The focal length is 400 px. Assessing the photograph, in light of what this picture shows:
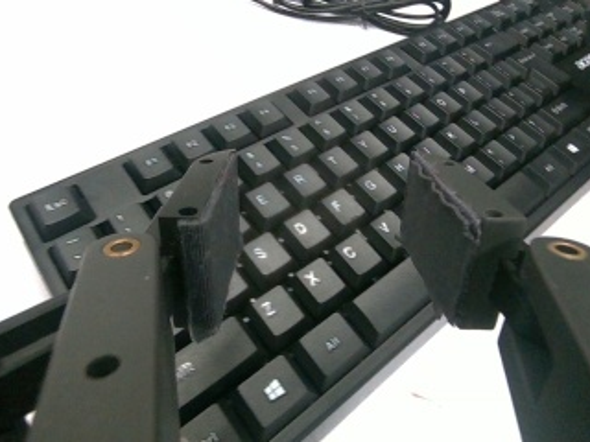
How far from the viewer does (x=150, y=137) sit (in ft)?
0.646

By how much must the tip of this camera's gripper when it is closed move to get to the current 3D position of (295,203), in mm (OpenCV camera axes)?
(-4, -3, 55)

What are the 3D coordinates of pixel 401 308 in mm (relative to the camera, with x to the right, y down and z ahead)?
(38, 31, 141)

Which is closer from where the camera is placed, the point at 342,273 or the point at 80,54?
the point at 342,273

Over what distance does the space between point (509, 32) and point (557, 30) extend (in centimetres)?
4.4

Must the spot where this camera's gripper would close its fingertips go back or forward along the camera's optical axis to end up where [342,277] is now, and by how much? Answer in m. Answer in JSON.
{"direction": "forward", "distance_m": 0.041}

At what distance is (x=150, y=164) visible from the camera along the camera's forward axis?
160 millimetres

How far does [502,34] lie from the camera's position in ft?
0.826

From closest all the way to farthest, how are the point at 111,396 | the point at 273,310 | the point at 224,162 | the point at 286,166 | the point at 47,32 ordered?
the point at 111,396 → the point at 224,162 → the point at 273,310 → the point at 286,166 → the point at 47,32

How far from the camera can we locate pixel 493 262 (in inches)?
3.19

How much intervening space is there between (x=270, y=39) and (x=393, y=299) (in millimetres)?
194

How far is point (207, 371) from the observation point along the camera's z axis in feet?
0.396

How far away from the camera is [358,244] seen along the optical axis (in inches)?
5.98

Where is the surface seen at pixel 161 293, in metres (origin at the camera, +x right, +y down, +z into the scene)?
(-0.023, 0.012, 0.068)

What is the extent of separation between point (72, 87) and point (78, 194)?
91 millimetres

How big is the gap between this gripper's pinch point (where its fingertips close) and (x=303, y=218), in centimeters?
4.7

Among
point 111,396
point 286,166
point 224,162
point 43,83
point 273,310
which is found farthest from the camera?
point 43,83

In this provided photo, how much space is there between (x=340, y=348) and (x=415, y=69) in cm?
16.8

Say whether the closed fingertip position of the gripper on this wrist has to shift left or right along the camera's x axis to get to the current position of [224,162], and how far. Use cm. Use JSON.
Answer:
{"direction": "left", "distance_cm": 2.3}

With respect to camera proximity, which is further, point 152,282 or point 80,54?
point 80,54

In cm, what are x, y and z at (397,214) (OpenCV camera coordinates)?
(4.2, -0.3, 16.5)

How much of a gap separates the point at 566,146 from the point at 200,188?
0.196 meters

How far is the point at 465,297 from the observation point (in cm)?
8.4

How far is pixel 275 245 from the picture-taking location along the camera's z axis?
0.147 metres

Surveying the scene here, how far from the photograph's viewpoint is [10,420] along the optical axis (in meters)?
0.064

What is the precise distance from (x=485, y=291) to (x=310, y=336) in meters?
0.063

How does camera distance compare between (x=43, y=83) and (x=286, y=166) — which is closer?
(x=286, y=166)
